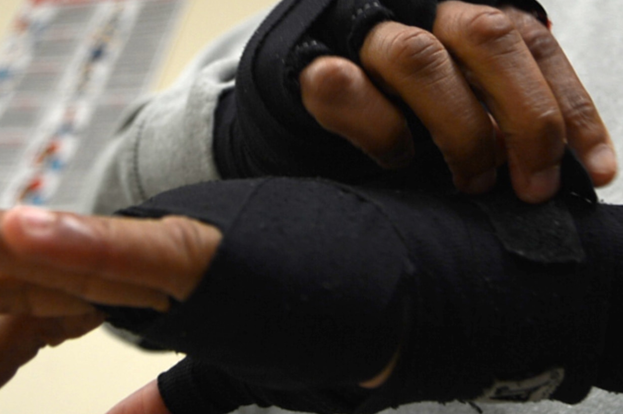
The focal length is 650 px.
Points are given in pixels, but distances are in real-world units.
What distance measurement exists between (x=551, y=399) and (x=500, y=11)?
0.21m

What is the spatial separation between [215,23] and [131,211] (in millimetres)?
990

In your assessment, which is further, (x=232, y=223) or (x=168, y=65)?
(x=168, y=65)

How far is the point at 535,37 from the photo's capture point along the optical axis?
388 mm

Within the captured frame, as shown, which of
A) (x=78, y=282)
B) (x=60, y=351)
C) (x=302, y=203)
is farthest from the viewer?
(x=60, y=351)

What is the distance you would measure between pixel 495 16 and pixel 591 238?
13 cm

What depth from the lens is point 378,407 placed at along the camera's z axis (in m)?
0.33

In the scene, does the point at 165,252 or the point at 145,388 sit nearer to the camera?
the point at 165,252

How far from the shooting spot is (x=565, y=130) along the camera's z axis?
0.37 metres

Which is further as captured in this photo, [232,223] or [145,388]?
[145,388]

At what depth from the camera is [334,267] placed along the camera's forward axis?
276mm

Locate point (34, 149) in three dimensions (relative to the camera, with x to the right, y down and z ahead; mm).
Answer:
(-488, -101, 1114)

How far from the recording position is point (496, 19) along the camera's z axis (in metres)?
0.36

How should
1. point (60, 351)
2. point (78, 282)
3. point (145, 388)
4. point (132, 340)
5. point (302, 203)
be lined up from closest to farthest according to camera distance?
point (78, 282), point (302, 203), point (145, 388), point (132, 340), point (60, 351)

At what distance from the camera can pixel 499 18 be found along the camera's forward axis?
0.36 metres

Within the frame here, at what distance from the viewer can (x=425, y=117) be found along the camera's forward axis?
1.17 feet

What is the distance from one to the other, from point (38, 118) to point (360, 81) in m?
0.96

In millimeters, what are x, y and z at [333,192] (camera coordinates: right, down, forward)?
(10, -7, 316)

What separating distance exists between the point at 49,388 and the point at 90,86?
1.83 ft

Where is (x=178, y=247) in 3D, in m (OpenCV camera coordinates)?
(-0.05, 0.02, 0.25)

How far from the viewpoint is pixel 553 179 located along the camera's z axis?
353 mm

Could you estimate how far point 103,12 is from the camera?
4.14 ft

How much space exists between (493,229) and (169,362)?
632 millimetres
